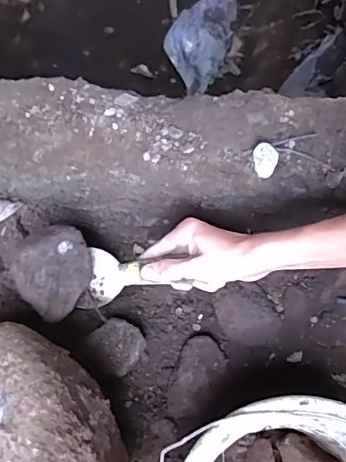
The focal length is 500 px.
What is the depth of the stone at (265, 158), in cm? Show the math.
Edge pixels: (265, 142), (265, 179)
Actual size ≈ 4.1 cm
Size in the image = 179 - 142 = 37 px
Depth = focal length * actual size / size in the image = 500 * 4.1 / 37 = 55.4 cm
